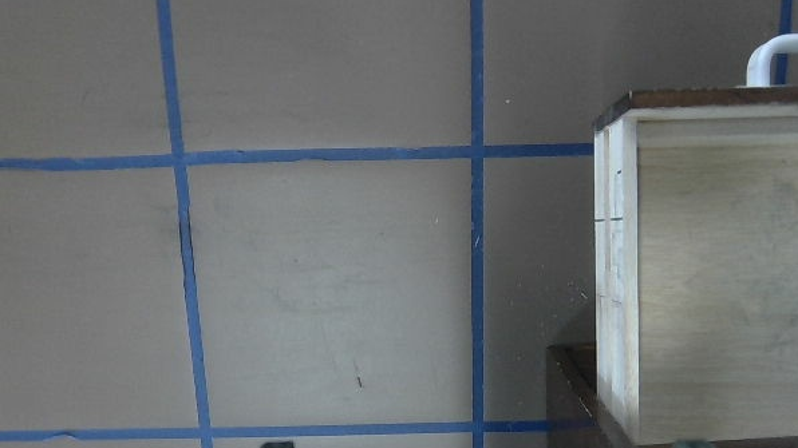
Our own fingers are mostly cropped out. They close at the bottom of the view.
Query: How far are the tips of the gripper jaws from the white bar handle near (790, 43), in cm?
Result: roughly 32.3 centimeters
